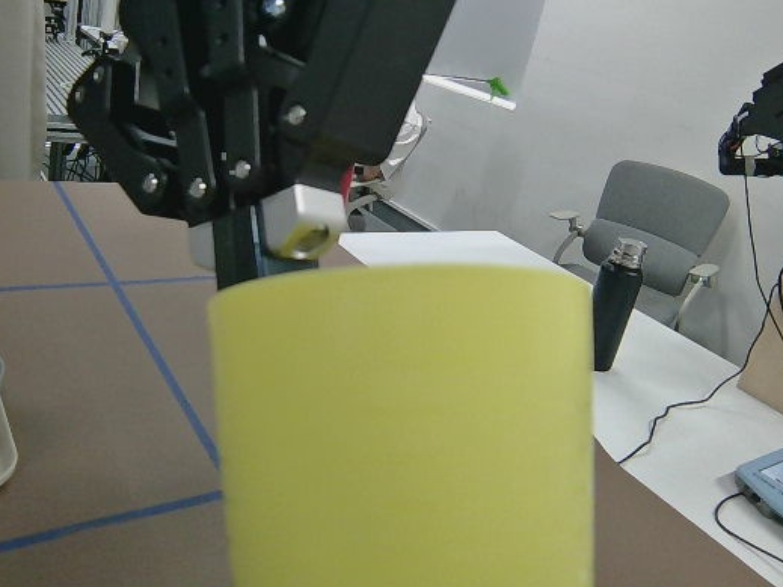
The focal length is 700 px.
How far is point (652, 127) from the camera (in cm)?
280.1
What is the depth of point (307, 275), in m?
0.112
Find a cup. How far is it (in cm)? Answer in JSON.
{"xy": [402, 427], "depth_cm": 10.7}
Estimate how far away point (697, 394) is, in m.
1.187
